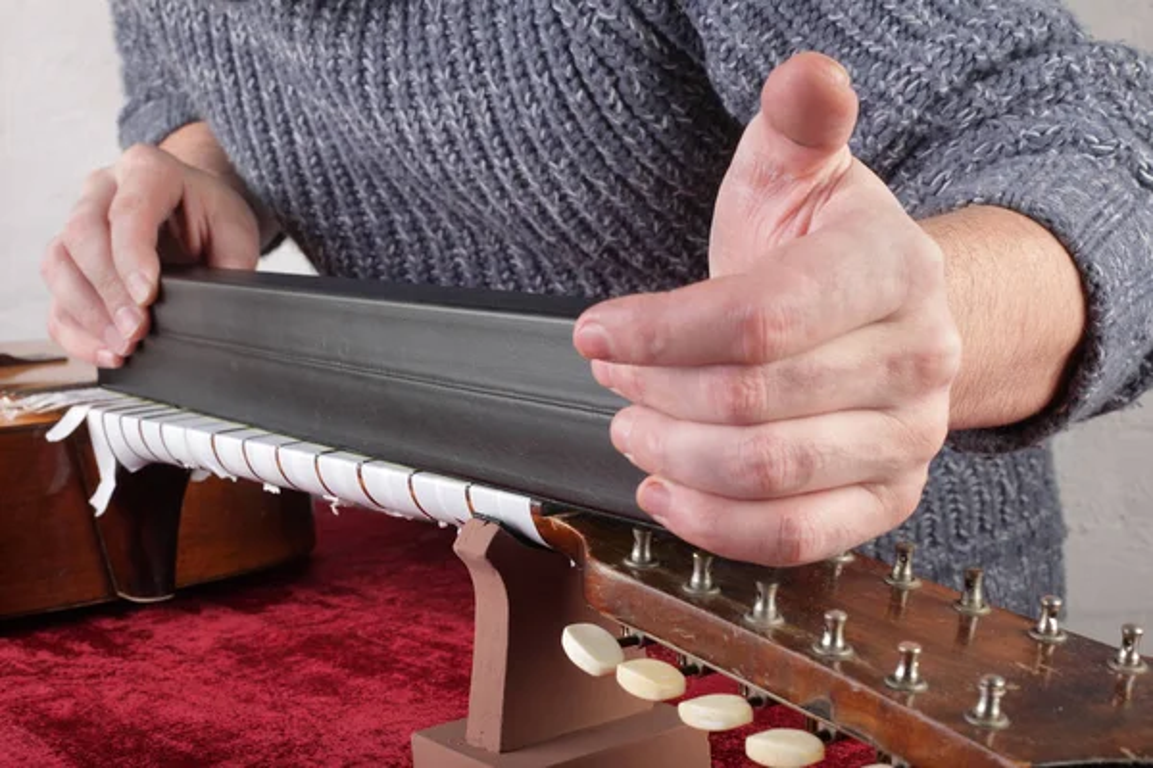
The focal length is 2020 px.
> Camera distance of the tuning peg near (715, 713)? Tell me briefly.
59.1 cm or so.
